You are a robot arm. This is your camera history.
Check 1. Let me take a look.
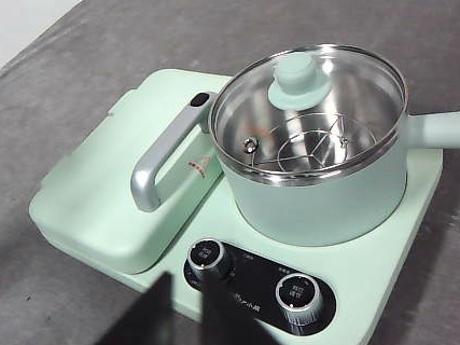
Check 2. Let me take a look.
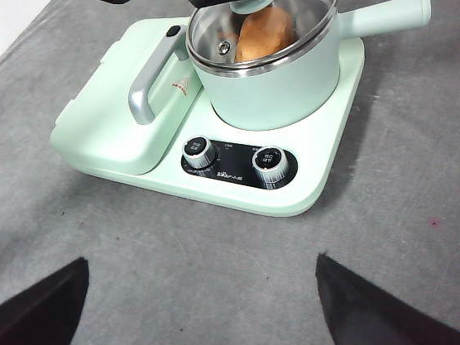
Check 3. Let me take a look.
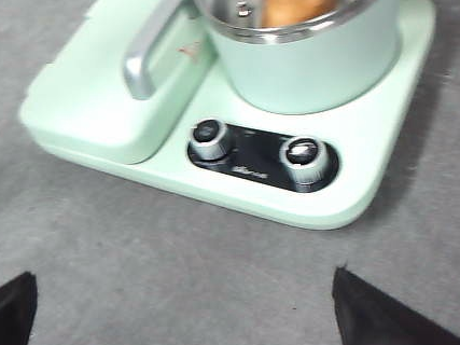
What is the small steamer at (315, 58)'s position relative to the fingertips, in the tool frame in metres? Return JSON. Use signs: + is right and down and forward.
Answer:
{"right_m": 0.096, "down_m": -0.019, "forward_m": 0.257}
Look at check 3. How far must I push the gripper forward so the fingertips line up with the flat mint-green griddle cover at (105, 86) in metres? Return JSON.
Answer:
{"answer_m": 0.361}
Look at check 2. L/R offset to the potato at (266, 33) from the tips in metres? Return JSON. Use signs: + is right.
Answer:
{"right_m": 0.064}
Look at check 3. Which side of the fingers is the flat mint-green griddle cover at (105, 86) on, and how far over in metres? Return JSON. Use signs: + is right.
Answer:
{"right_m": -0.075}
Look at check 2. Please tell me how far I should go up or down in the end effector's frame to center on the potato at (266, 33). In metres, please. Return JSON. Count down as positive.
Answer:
{"down_m": -0.073}
